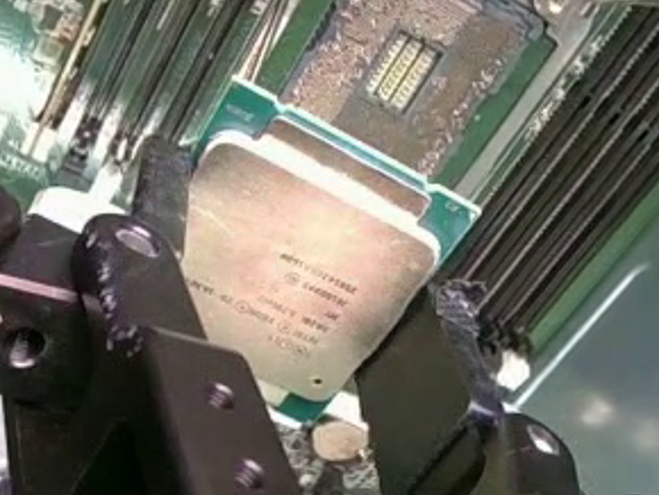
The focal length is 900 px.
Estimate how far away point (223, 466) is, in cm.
7.8
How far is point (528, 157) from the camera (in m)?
0.252
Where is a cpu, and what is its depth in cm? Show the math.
Location: (307, 275)
Opposite edges: (189, 190), (386, 333)
Span in the image = √((386 − 189)² + (333 − 190)²) = 243 px
Actual span ≈ 4.2 cm
Distance from the camera = focal length × actual span / span in the image = 900 × 4.2 / 243 = 15.6 cm
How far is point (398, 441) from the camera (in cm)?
14.0
